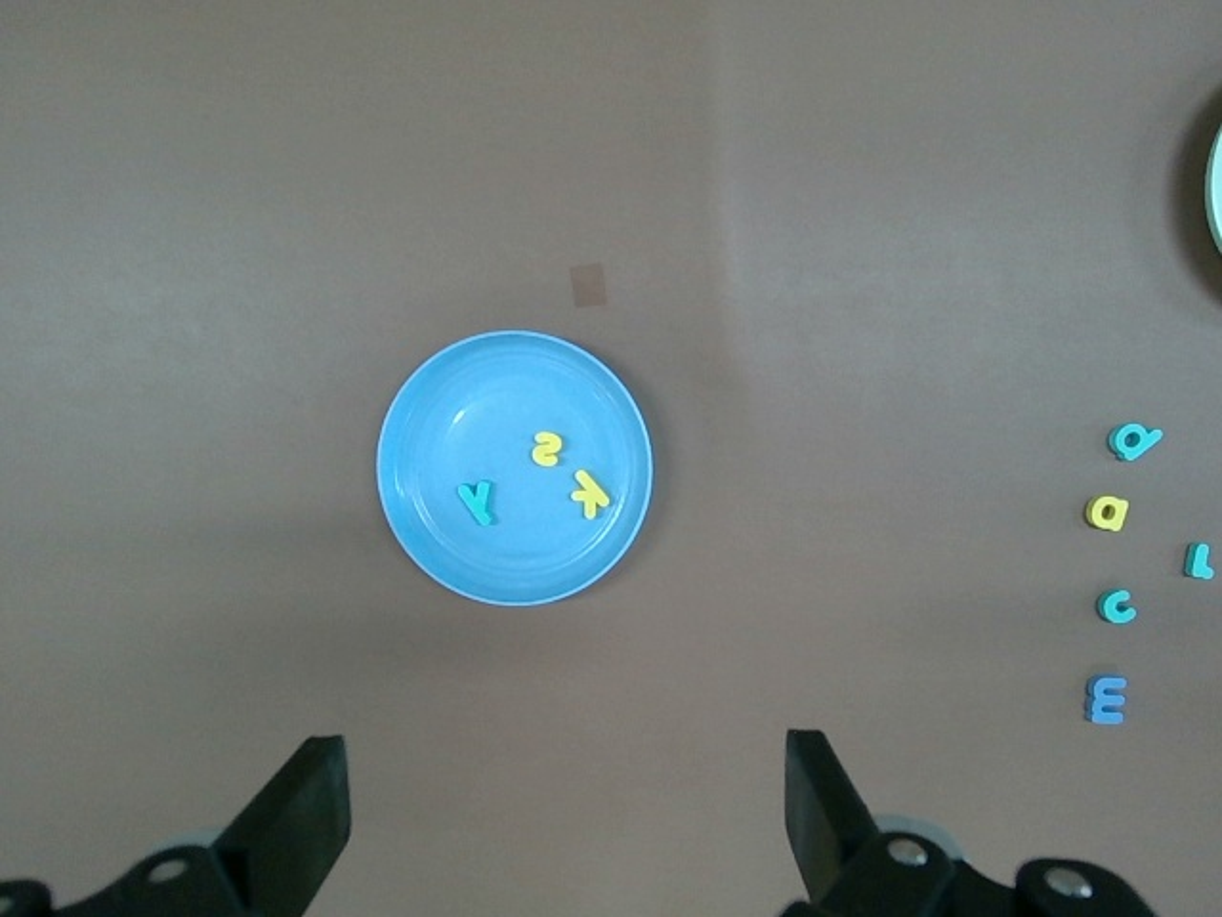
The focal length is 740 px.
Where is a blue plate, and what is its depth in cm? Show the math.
Pixel: (516, 516)
Edge pixels: (379, 468), (652, 468)
Apparent size = 652 − 379 = 273 px
Physical size ≈ 19.6 cm
Depth = focal length × physical size ÷ apparent size = 740 × 19.6 ÷ 273 = 53.1 cm
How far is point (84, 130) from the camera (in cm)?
53.7
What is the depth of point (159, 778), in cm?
58.6
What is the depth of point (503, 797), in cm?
58.0
